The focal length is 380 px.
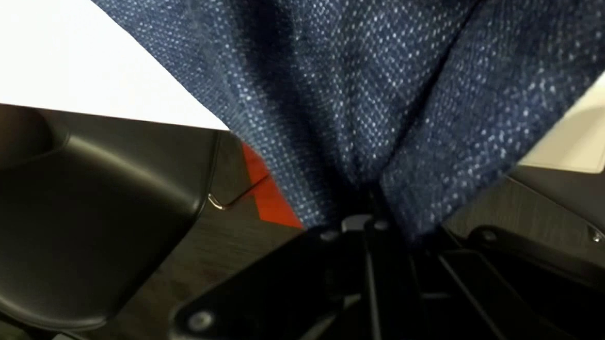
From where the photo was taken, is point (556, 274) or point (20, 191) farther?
point (20, 191)

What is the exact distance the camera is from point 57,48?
1.255 feet

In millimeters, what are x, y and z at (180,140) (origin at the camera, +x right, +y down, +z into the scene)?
(-242, -59, 757)

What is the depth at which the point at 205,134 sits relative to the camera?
71.7cm

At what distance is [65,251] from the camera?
2.417 ft

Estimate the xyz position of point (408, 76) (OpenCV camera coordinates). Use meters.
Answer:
(0.041, -0.037, 0.148)

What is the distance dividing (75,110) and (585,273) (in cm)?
47.2

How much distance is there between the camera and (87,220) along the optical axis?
0.787m

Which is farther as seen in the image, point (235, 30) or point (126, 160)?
point (126, 160)

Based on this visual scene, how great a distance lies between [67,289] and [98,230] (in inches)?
4.99

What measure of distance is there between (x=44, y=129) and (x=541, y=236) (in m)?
1.354

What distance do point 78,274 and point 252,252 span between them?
42.67 inches

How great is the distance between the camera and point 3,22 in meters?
0.397

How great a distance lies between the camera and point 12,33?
0.400 metres

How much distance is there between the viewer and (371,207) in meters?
0.151

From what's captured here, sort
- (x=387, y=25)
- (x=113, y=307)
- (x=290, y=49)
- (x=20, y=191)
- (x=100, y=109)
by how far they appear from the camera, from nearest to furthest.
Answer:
(x=387, y=25) < (x=290, y=49) < (x=100, y=109) < (x=113, y=307) < (x=20, y=191)

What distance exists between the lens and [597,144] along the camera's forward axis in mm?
219
